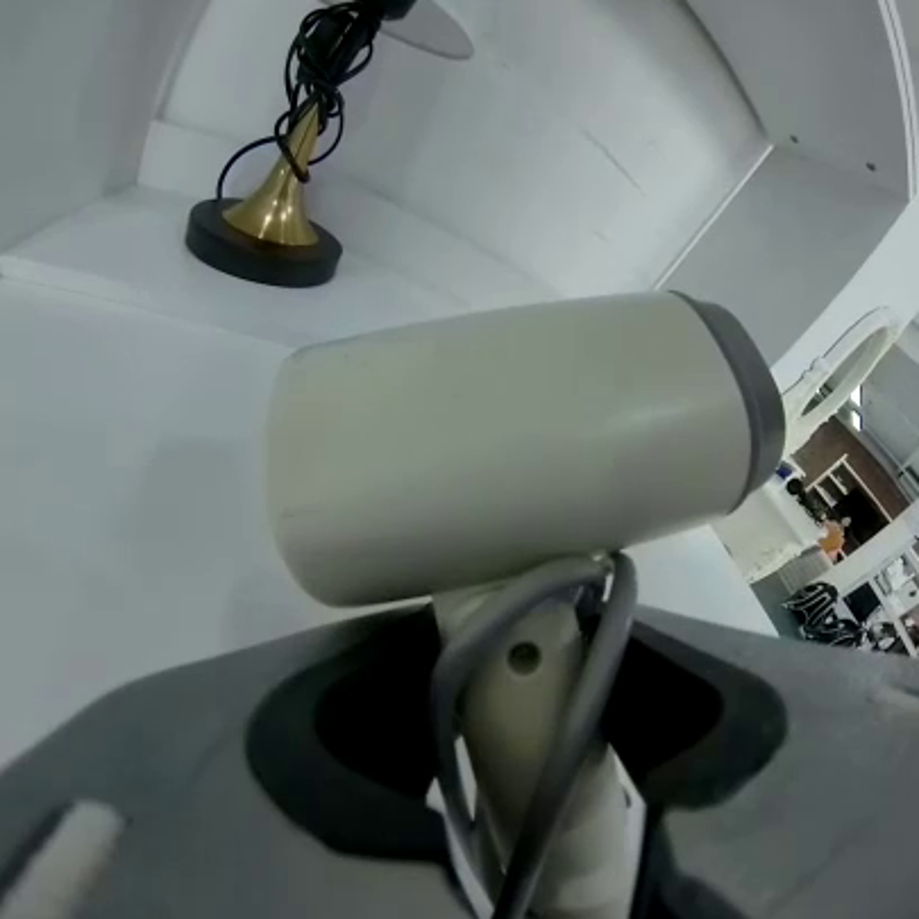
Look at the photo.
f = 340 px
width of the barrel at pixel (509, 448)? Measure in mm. My estimate is 56 millimetres.
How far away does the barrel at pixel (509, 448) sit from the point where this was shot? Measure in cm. About 6.4 centimetres.
